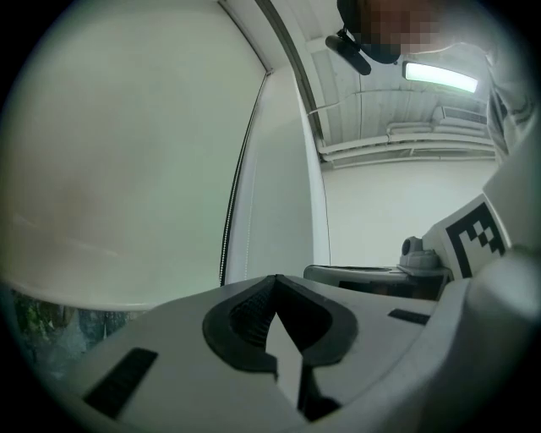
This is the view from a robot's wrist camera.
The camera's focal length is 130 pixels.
- Report the depth value at the point at (204, 111). Answer in a sentence.
- By my estimate, the point at (204, 111) is 10.0 inches from the camera.
- Report the depth value at the point at (166, 148). Answer in a sentence.
- By my estimate, the point at (166, 148) is 7.1 inches from the camera.
- Report the depth value at the point at (275, 223). Answer in a sentence.
- By my estimate, the point at (275, 223) is 11.4 inches from the camera.
- Report the depth value at the point at (329, 139). Answer in a sentence.
- By my estimate, the point at (329, 139) is 59.5 inches from the camera.
